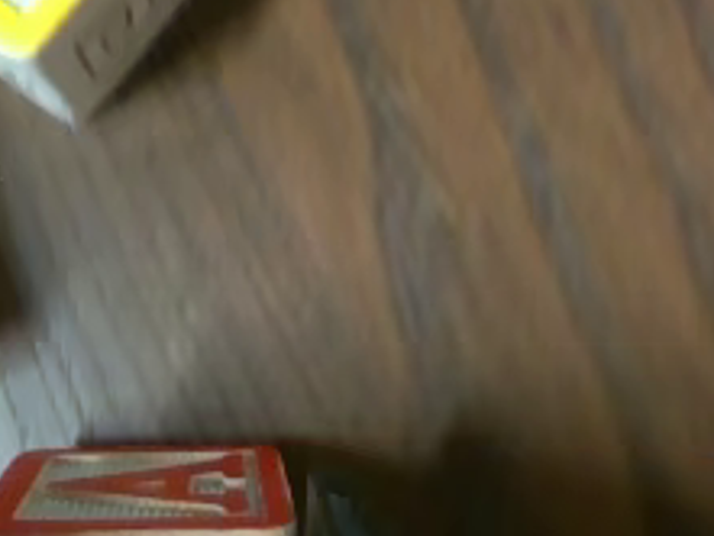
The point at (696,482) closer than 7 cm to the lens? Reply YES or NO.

NO

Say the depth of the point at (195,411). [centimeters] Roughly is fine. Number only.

12

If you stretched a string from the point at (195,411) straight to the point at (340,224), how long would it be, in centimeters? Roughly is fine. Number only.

3

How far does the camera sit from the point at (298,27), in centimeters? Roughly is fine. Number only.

13

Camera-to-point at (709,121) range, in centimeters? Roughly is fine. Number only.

13

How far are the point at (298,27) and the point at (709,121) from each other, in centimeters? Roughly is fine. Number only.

5

